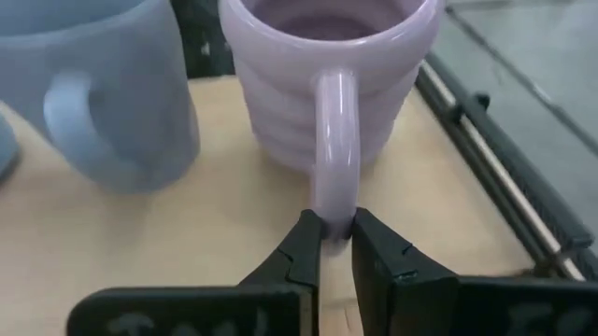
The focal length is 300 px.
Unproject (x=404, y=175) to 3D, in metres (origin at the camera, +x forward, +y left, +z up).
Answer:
(0.182, -0.062, -0.003)

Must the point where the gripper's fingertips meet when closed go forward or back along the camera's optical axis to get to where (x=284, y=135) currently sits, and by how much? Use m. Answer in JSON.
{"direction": "forward", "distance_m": 0.029}

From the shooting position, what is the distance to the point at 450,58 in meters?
2.277

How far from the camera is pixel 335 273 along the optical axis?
0.149 m

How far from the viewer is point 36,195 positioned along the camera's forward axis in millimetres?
181

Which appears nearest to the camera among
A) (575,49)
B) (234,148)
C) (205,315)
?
(205,315)

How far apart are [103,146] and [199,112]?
12.1 centimetres

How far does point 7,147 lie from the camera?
0.619 ft

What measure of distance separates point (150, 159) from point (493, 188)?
0.190 metres

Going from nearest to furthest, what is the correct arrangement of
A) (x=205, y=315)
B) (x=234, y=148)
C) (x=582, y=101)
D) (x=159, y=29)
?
(x=205, y=315) → (x=159, y=29) → (x=234, y=148) → (x=582, y=101)

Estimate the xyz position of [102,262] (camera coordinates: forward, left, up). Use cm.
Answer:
(15.3, 10.1, -4.8)

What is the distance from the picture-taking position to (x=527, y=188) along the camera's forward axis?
0.147m

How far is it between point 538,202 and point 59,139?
0.659 ft

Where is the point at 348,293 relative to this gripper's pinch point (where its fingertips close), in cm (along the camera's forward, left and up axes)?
(3.4, -1.2, -4.0)

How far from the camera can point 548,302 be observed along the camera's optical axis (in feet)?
0.114

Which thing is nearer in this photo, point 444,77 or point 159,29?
point 159,29

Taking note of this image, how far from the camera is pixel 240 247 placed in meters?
0.158

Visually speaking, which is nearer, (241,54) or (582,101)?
(241,54)

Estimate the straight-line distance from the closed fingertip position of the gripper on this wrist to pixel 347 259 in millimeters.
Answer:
53

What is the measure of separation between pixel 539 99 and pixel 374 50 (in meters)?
2.384

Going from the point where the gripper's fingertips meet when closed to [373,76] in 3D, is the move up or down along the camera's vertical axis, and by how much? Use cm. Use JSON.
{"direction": "up", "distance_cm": 5.0}

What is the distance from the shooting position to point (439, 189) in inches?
6.97

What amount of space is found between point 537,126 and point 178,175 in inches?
84.73

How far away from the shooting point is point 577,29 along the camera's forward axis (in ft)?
8.222

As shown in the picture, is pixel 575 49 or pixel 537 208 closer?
pixel 537 208

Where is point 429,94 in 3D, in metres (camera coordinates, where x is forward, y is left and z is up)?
(0.226, -0.096, 0.056)

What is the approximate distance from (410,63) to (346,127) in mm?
38
